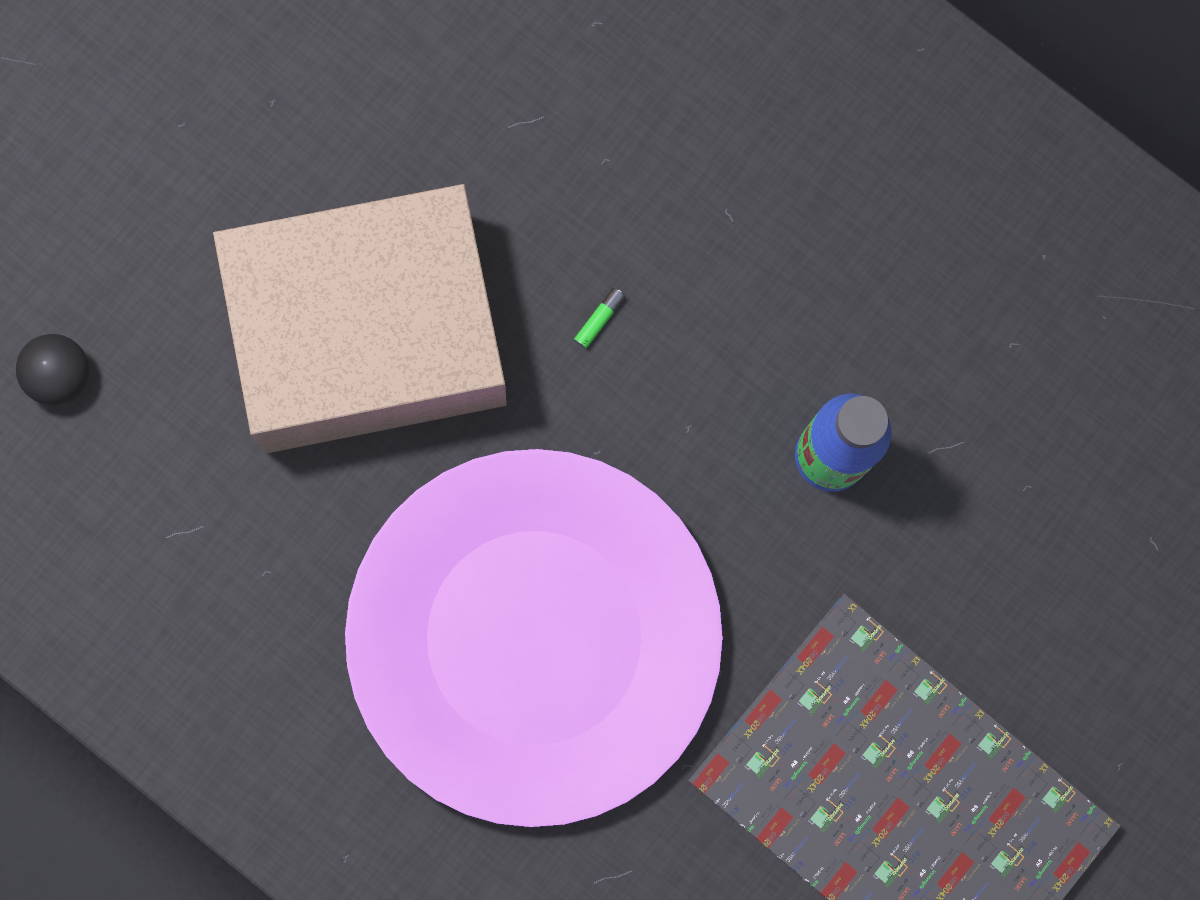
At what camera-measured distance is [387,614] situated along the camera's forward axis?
138.8 cm

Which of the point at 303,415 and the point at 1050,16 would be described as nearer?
the point at 303,415

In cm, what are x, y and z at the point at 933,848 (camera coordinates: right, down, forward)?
(21.4, 25.5, 137.6)

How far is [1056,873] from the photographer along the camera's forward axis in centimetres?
137.6

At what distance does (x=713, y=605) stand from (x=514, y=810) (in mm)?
182

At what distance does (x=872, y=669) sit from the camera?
139.3 cm

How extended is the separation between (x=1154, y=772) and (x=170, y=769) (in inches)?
25.11

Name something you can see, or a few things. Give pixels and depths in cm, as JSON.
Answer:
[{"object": "book", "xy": [896, 780], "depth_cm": 138.2}, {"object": "bottle", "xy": [843, 442], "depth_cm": 130.4}]

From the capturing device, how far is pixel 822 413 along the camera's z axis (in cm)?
132.6

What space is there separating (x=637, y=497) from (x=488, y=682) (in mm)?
154

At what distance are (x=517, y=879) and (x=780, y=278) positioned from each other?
433 mm

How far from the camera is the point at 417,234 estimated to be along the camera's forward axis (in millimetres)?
1360

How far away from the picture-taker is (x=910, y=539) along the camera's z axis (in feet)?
4.655

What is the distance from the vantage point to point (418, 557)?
4.579 ft

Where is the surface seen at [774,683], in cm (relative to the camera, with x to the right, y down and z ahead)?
(11.3, 15.1, 138.9)

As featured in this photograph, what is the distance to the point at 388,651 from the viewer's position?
1.384 meters
